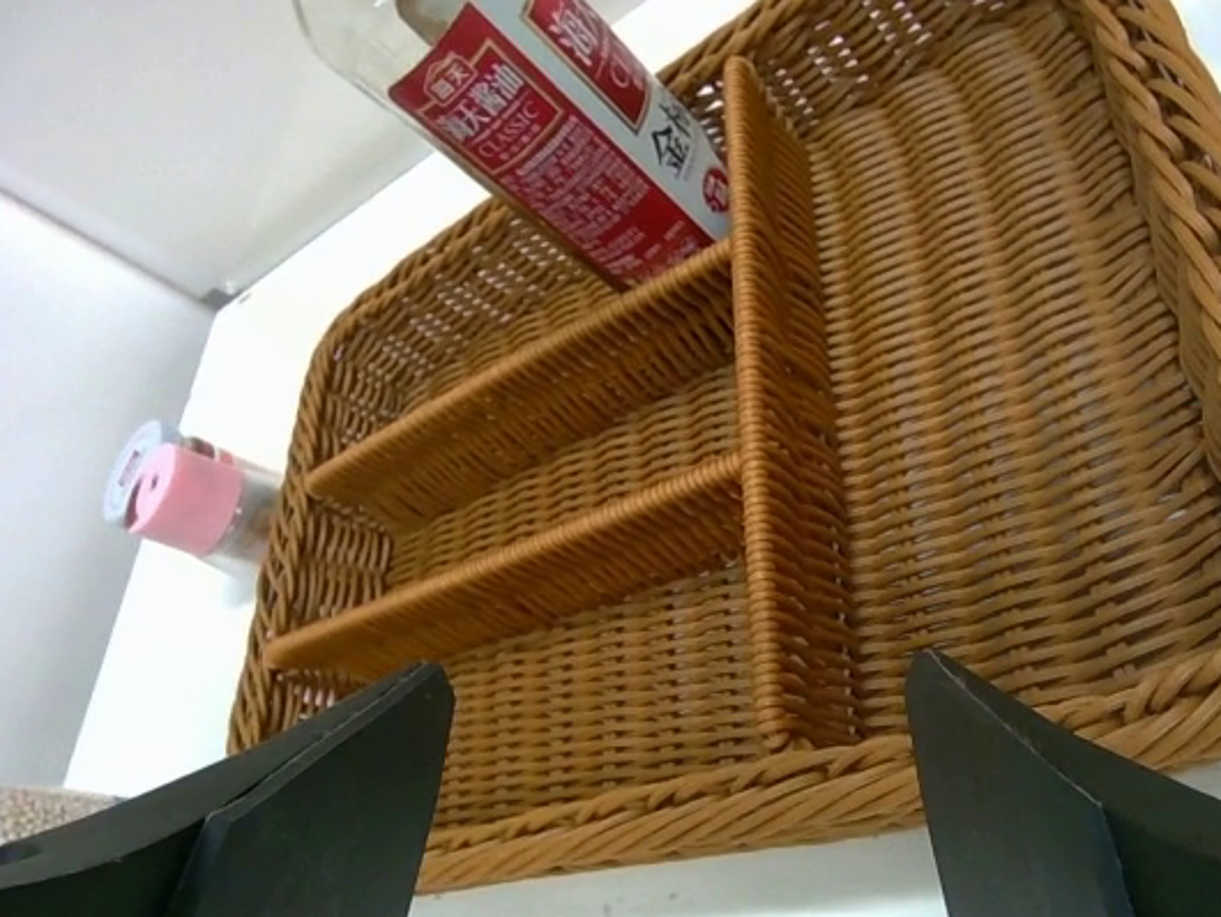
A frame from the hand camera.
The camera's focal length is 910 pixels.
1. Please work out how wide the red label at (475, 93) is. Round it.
approx. 3 cm
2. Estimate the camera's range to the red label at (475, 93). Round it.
approx. 25 cm
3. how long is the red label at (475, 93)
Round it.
approx. 10 cm
